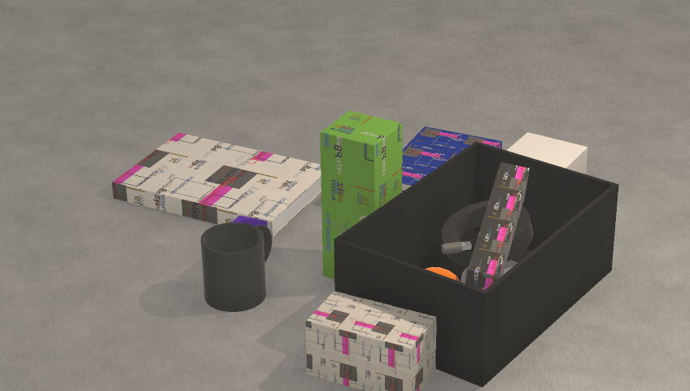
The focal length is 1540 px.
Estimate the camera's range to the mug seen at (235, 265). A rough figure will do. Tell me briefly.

Looks like 6 feet.

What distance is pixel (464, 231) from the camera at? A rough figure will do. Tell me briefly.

Roughly 6 feet.

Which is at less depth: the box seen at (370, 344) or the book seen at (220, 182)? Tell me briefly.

The box is nearer the lens.

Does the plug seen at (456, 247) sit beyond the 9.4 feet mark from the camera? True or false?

False.

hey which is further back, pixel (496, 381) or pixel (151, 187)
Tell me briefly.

That would be pixel (151, 187).

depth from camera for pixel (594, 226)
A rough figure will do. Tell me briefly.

About 6 feet.

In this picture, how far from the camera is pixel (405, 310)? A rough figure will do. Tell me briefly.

6 feet or so.

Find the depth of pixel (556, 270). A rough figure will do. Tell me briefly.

Somewhere near 6 feet.

